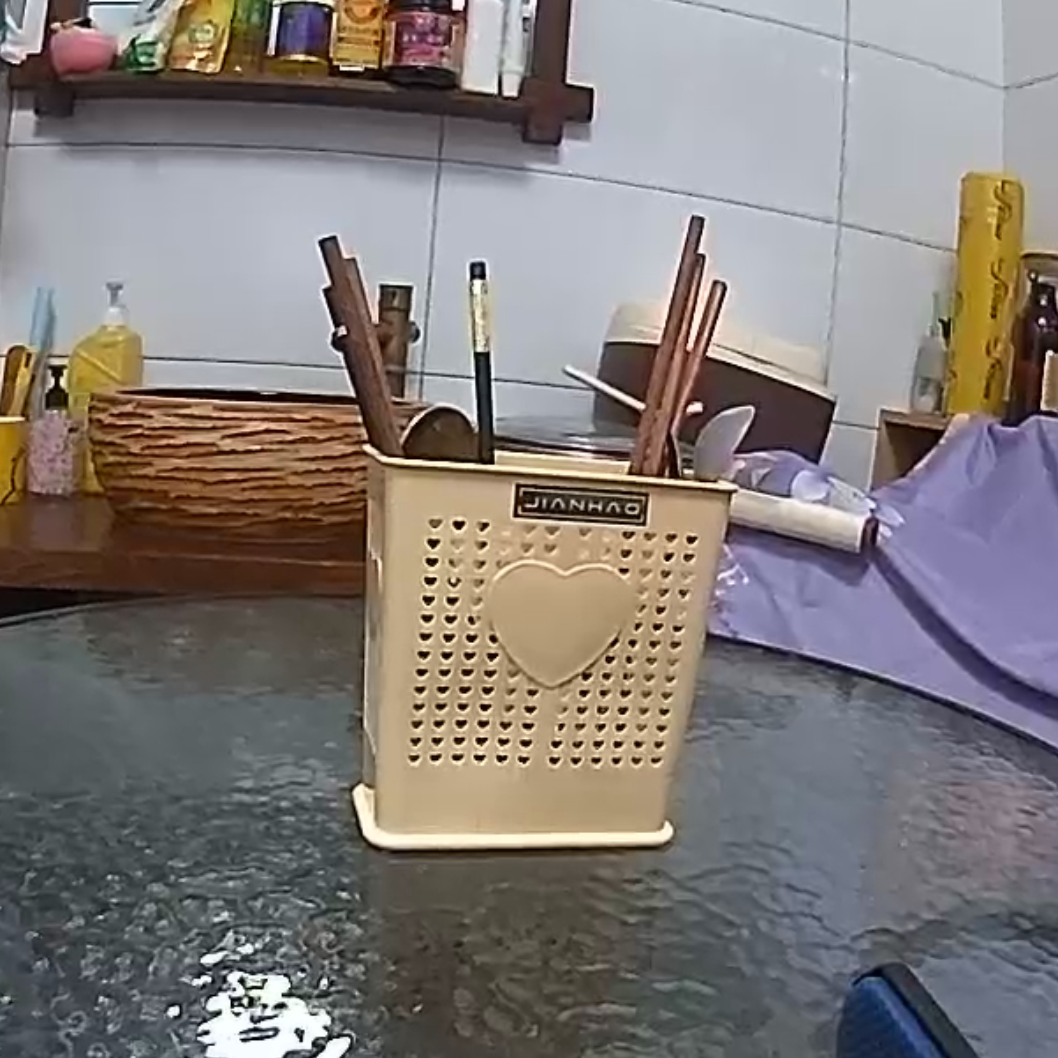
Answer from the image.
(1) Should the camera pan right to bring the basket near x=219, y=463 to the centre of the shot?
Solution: no
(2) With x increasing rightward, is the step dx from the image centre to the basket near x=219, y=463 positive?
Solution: no
